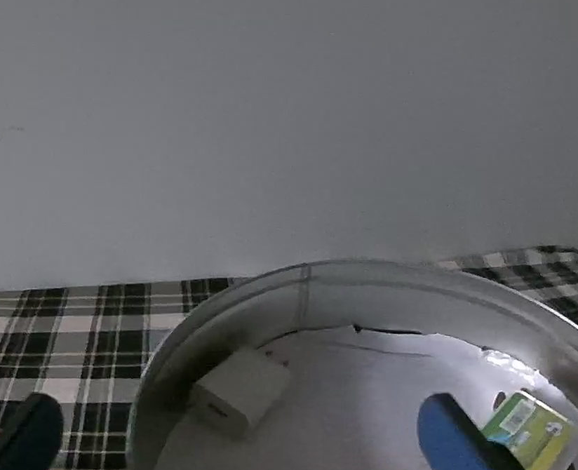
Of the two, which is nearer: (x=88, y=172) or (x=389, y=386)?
(x=389, y=386)

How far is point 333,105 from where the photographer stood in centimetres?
33.1

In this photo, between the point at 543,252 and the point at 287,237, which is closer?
the point at 287,237

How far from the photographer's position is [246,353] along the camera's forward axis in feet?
0.79

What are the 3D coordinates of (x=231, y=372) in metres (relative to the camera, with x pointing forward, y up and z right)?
(0.223, -0.074, -0.030)

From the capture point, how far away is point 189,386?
0.694ft

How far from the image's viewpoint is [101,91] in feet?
0.91

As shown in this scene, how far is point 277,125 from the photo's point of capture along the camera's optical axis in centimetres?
32.7

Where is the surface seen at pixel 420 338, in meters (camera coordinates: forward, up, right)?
(0.295, -0.073, 0.097)

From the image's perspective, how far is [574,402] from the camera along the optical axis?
22.3 cm

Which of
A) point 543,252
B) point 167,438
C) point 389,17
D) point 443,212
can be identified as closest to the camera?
point 167,438

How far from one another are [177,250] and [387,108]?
213 mm

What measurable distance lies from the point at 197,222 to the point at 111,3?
7.25 inches

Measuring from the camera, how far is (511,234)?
45.7cm

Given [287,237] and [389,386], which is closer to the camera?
[389,386]

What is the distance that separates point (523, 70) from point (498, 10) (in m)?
0.07

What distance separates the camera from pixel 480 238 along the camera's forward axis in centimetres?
44.3

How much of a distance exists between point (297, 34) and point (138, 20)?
11.5cm

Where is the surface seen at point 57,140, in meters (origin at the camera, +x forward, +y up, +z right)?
(0.282, 0.074, -0.169)

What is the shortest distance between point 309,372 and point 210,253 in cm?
14.6

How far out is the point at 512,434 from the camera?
17.6cm

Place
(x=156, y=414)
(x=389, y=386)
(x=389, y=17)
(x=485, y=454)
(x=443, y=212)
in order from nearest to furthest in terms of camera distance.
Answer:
(x=485, y=454)
(x=156, y=414)
(x=389, y=386)
(x=389, y=17)
(x=443, y=212)

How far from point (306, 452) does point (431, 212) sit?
275 millimetres
